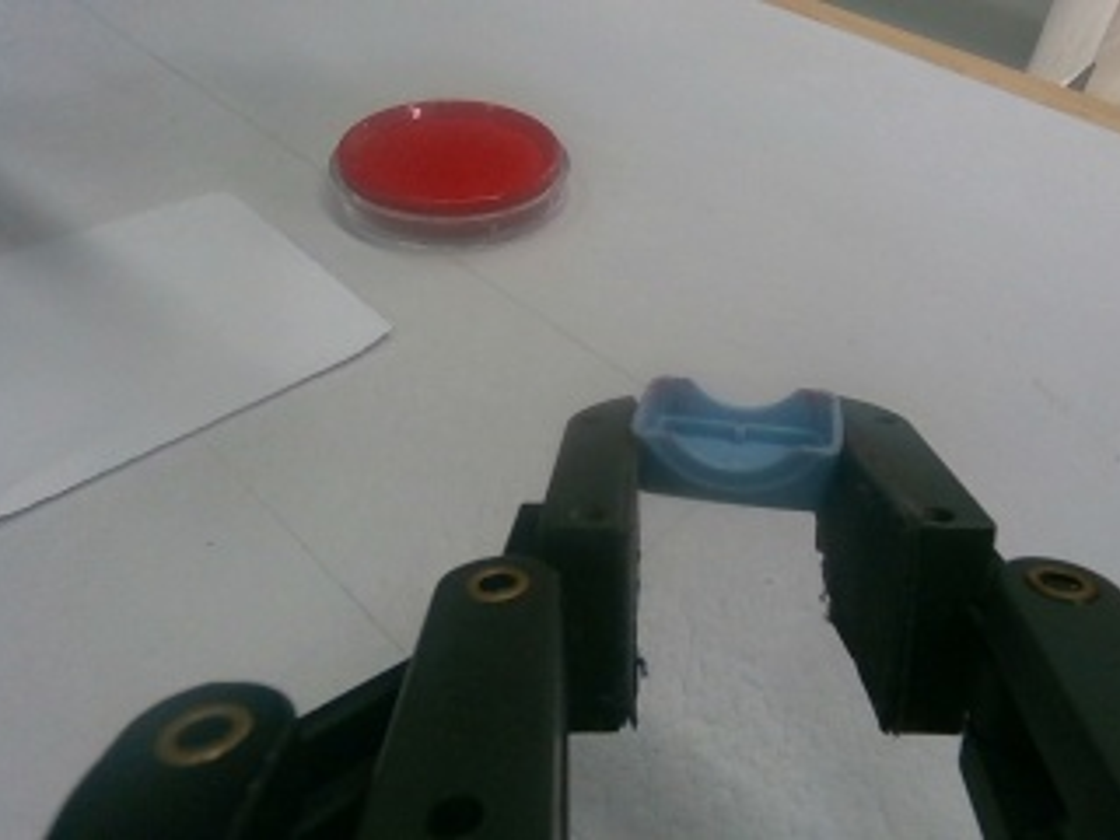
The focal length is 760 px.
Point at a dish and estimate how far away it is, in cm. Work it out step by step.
Pixel: (453, 166)
Opposite edges: (334, 171), (565, 171)
Apparent span = 565 - 334 = 231 px
Actual span ≈ 7.5 cm
Depth = focal length × actual span / apparent span = 760 × 7.5 / 231 = 24.7 cm
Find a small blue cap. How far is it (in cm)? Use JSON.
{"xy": [736, 442], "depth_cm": 8.5}
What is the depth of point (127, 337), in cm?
20.4
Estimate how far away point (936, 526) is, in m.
0.067
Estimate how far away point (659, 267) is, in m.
0.250
